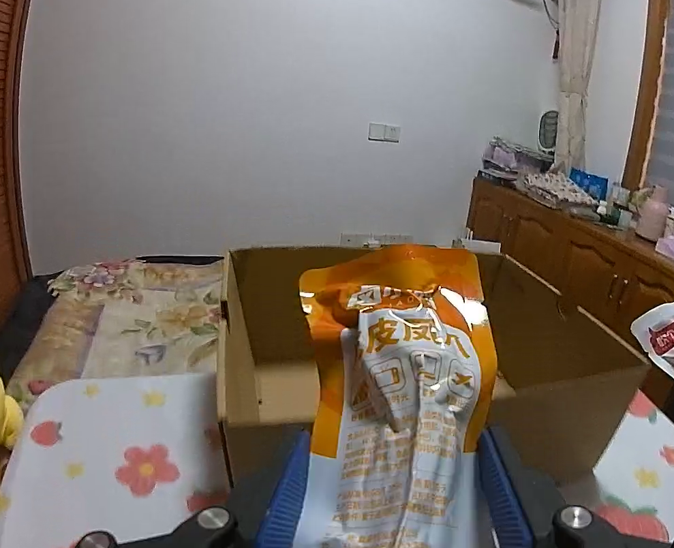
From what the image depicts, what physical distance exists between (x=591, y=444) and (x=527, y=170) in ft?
6.666

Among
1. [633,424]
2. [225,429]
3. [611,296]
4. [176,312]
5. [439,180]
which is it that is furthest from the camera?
[439,180]

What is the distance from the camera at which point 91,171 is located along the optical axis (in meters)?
1.778

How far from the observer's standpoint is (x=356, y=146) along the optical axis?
6.880 feet

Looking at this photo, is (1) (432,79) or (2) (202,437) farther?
(1) (432,79)

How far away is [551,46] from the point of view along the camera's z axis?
2.055 m

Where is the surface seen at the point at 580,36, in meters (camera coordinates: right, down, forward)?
(1.202, -1.318, 1.678)

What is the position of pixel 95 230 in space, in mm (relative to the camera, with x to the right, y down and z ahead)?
(-1251, -261, 1895)

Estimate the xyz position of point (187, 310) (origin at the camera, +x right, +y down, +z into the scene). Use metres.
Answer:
(-0.409, 0.089, 1.090)

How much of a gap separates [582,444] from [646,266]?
1.326 metres

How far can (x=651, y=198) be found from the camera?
137.5 centimetres

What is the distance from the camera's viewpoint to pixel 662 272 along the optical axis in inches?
44.88

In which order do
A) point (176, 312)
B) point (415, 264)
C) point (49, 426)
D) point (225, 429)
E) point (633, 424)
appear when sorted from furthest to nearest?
point (176, 312) → point (633, 424) → point (49, 426) → point (225, 429) → point (415, 264)

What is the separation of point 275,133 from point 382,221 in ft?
2.508

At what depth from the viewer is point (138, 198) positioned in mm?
1907

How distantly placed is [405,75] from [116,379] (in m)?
2.051

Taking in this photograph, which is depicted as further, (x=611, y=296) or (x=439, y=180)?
(x=439, y=180)

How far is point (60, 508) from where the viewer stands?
0.750ft

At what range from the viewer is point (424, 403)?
4.07 inches

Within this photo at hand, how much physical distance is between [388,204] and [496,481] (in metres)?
2.247

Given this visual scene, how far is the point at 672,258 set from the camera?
118.4cm

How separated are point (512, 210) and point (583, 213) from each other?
0.441 meters

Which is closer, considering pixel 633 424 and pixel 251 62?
pixel 633 424
